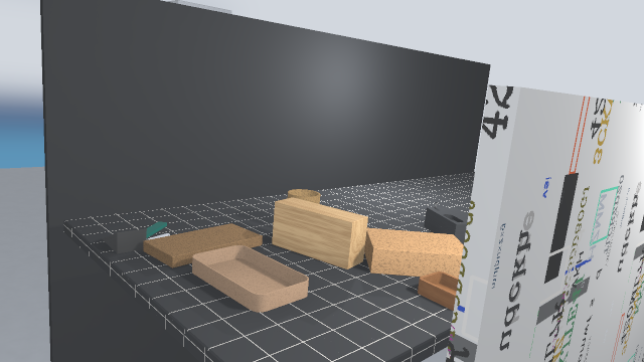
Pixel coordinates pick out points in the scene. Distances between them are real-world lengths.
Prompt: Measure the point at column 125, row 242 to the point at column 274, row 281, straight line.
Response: approx. 294 mm

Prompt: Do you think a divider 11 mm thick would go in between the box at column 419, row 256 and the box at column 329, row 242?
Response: no

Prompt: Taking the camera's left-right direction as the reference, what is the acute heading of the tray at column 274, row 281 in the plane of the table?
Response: approx. 45°

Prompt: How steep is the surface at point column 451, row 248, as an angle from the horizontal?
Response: approx. 0°

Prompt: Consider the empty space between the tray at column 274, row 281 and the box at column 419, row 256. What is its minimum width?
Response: approx. 157 mm

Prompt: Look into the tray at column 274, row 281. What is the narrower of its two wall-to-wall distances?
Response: approx. 107 mm

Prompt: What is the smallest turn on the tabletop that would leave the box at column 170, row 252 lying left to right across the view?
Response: approx. 48°

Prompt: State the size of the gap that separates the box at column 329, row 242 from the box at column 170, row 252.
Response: approx. 23 mm

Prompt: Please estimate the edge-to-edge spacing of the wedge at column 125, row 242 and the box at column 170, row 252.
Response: approx. 8 mm

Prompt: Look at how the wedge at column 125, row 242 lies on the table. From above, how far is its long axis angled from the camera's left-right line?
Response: approx. 49°

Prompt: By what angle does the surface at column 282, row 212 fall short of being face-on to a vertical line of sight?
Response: approx. 90°

